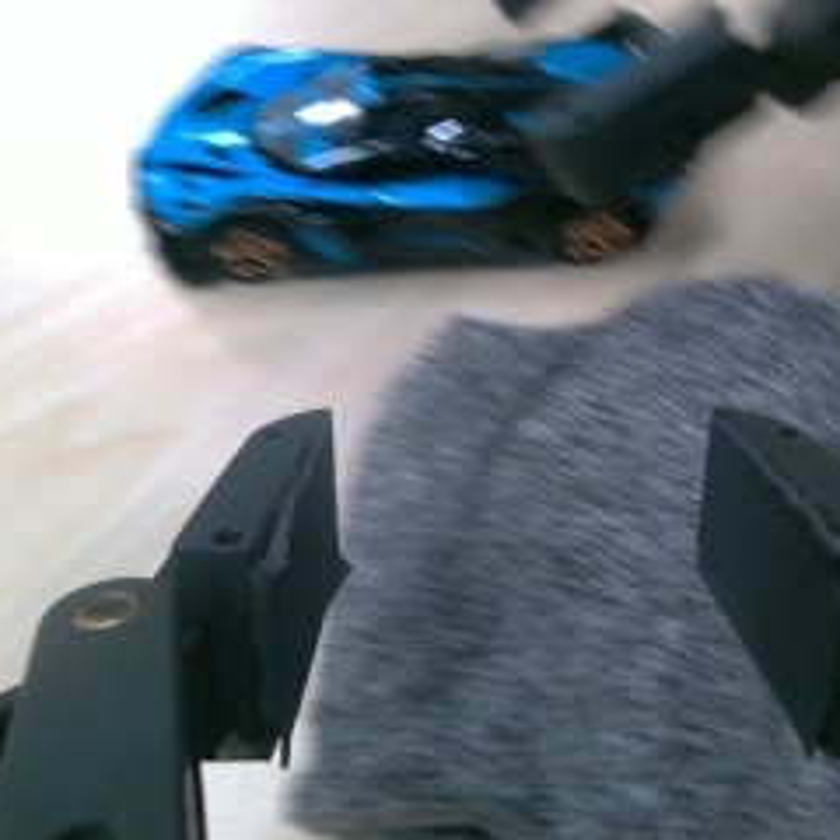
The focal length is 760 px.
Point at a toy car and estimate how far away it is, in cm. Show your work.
Pixel: (330, 162)
Endpoints: (396, 56), (414, 265)
Size in pixels = √((414 − 396)² + (265 − 56)²) = 210 px
Real size ≈ 5.5 cm
Depth = focal length × real size ÷ size in pixels = 760 × 5.5 ÷ 210 = 19.9 cm
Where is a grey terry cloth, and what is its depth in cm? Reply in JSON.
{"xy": [544, 701], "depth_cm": 11.7}
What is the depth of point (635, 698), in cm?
11.7
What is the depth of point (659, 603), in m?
0.130
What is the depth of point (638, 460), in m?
0.149
